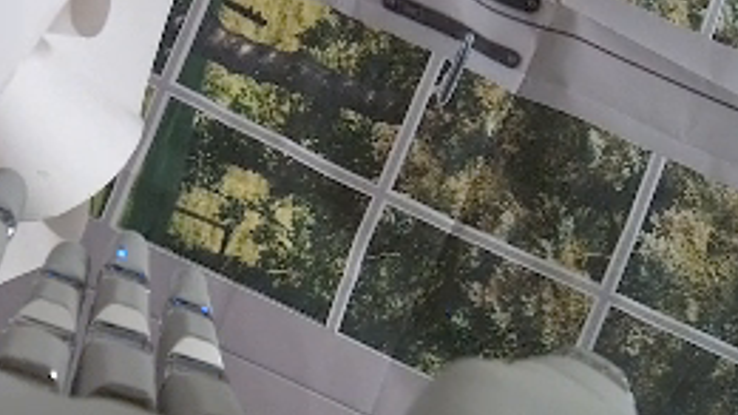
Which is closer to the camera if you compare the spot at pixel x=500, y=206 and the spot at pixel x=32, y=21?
The spot at pixel x=32, y=21
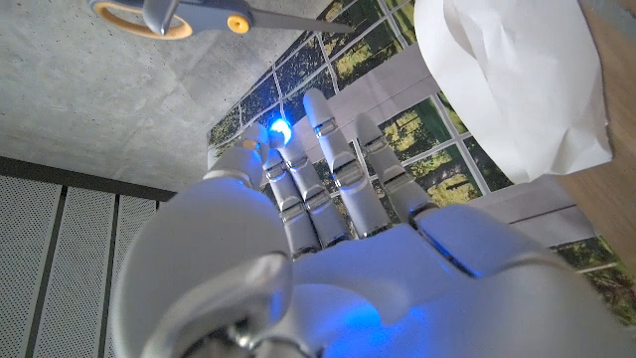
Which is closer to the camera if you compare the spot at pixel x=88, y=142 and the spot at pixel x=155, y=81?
The spot at pixel x=155, y=81
